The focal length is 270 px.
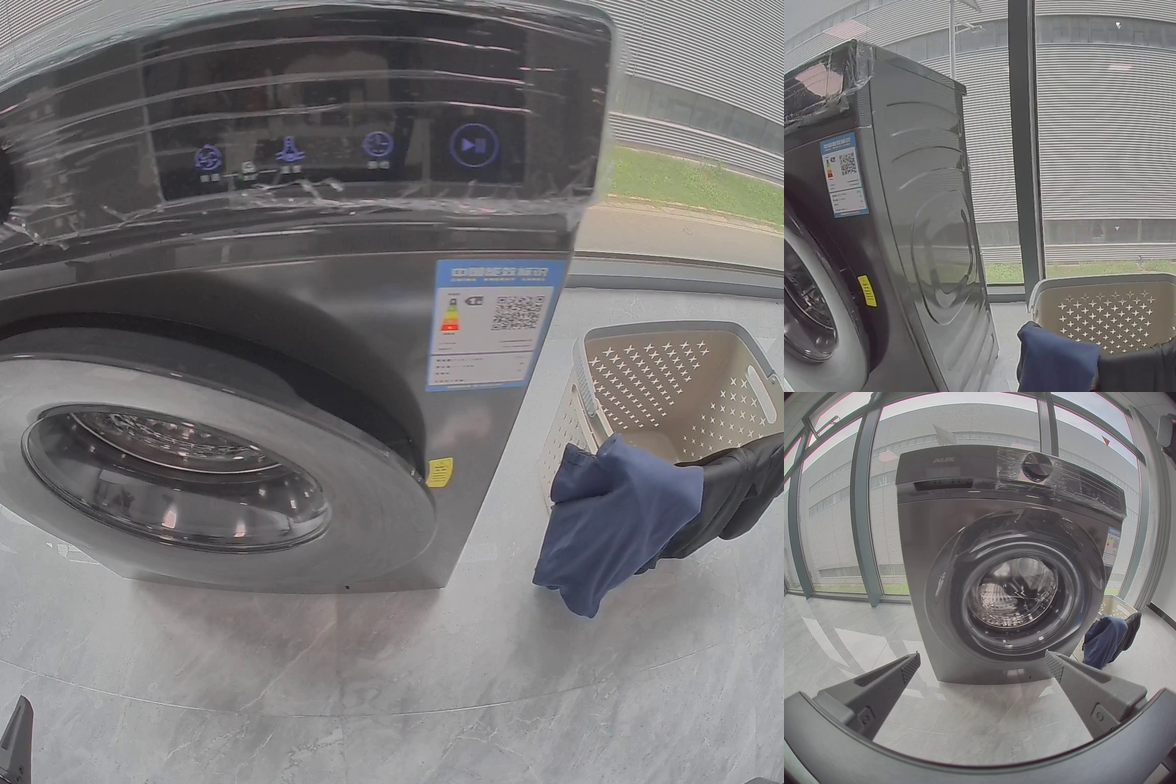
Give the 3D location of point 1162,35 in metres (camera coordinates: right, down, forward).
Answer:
(0.634, -0.684, 0.845)

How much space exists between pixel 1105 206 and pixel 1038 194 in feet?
0.923

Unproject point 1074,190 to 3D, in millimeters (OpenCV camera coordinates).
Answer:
(380, -31, 1056)

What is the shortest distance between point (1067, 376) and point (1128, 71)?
3.482 feet

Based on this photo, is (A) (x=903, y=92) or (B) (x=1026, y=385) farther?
(A) (x=903, y=92)

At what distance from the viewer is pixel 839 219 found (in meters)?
0.400

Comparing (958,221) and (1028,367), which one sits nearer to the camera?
(1028,367)

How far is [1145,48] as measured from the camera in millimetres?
877

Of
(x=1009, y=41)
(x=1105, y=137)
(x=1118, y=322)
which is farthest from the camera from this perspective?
(x=1105, y=137)

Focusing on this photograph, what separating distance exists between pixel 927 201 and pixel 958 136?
22.4 cm

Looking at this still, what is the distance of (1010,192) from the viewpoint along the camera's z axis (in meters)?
1.101

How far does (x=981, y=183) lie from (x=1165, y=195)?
2.541 ft

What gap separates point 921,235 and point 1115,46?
980 mm

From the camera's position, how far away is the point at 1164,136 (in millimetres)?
910

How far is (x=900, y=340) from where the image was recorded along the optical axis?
423 mm

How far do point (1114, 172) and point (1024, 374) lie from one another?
2.867 feet

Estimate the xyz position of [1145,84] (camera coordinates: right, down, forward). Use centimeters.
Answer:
(59.6, -47.5, 90.2)

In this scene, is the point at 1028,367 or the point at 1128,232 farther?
the point at 1128,232

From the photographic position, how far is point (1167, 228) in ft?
3.143

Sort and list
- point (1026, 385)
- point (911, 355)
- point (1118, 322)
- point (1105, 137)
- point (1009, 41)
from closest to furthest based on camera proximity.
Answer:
point (1026, 385), point (911, 355), point (1118, 322), point (1009, 41), point (1105, 137)

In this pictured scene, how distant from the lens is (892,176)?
1.396ft

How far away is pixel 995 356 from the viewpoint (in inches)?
30.41

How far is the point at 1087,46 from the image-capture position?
3.100ft
